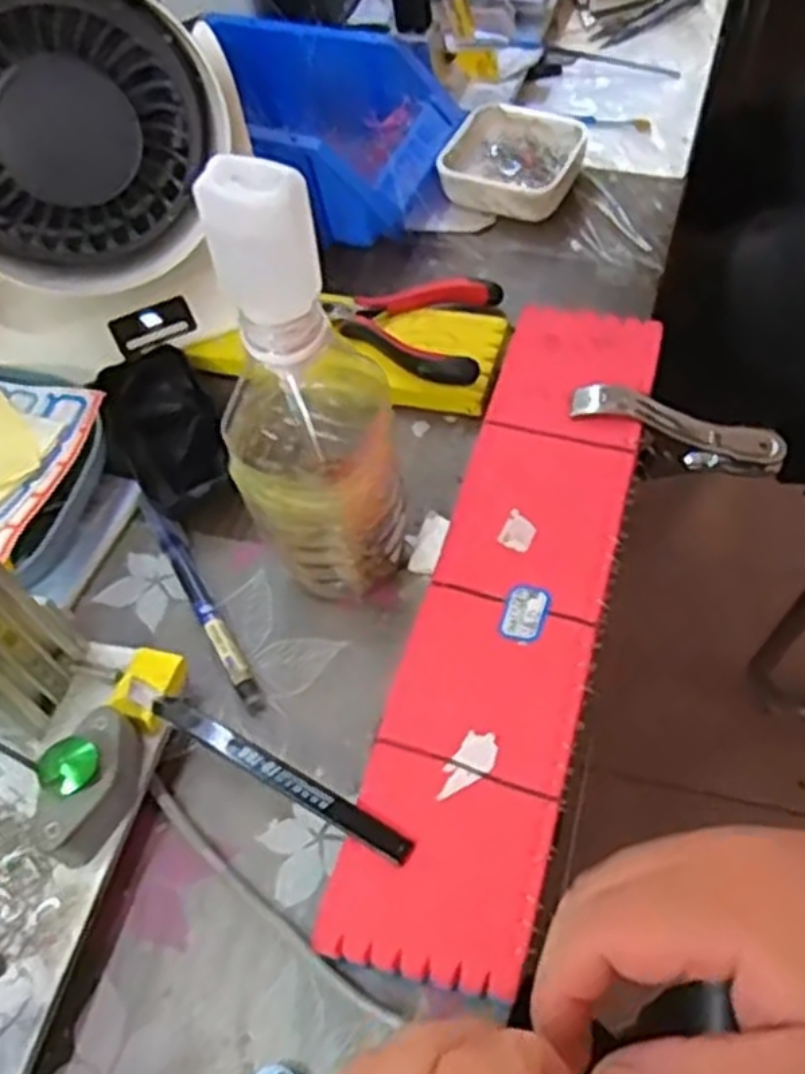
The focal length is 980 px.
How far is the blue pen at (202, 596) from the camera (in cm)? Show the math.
Opposite edges: (143, 496), (253, 716)
True size parallel to the image plane ≈ 11.9 cm
Apparent size = sqrt((253 - 143)^2 + (716 - 496)^2) = 246 px
Distance = focal length * true size / apparent size = 980 * 11.9 / 246 = 47.4 cm
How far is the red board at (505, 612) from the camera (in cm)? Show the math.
Opposite edges: (602, 313), (413, 981)
True size parallel to the image plane ≈ 31.9 cm
Apparent size = sqrt((602 - 413)^2 + (981 - 313)^2) = 694 px
Distance = focal length * true size / apparent size = 980 * 31.9 / 694 = 45.0 cm
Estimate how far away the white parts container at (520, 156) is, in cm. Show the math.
Opposite edges: (444, 145), (576, 177)
True size parallel to the image plane ≈ 8.8 cm
Apparent size = sqrt((576 - 444)^2 + (177 - 145)^2) = 136 px
Distance = focal length * true size / apparent size = 980 * 8.8 / 136 = 63.4 cm
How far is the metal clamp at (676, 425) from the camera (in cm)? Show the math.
Opposite edges: (569, 401), (783, 465)
True size parallel to the image plane ≈ 11.7 cm
Apparent size = sqrt((783 - 569)^2 + (465 - 401)^2) = 223 px
Distance = focal length * true size / apparent size = 980 * 11.7 / 223 = 51.4 cm
